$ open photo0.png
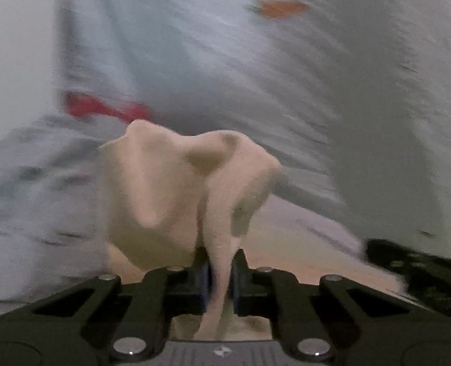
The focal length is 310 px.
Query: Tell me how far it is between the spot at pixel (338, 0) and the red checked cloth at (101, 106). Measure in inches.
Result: approx. 15.5 in
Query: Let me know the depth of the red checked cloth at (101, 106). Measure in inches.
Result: approx. 18.8 in
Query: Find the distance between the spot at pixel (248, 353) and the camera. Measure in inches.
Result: approx. 2.3 in
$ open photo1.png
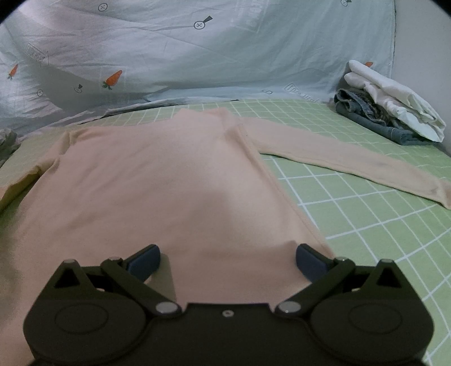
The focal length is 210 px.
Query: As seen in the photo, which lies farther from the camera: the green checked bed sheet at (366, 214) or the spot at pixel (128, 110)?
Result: the spot at pixel (128, 110)
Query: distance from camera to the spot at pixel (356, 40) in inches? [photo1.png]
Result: approx. 18.5 in
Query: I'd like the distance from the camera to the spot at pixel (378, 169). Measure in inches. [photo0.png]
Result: approx. 14.9 in
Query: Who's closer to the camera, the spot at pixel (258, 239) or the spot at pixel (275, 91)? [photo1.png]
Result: the spot at pixel (258, 239)
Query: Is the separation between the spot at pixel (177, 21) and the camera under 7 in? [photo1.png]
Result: no
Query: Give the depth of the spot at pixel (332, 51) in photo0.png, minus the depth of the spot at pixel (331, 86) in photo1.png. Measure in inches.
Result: -10.2 in
